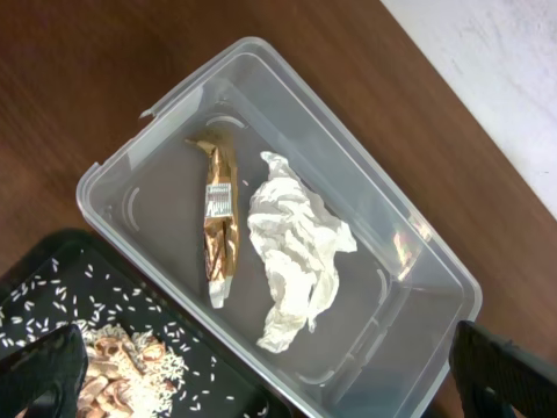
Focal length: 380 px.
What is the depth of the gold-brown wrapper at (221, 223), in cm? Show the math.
Real span: about 14.5 cm
Endpoints: (209, 134), (230, 287)
Span in the image = sqrt((230 - 209)^2 + (287 - 134)^2) = 154 px
Depth = focal length * real span / span in the image = 380 * 14.5 / 154 = 35.8 cm
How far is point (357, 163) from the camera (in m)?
0.331
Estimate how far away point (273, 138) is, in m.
0.394
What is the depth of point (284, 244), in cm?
35.5
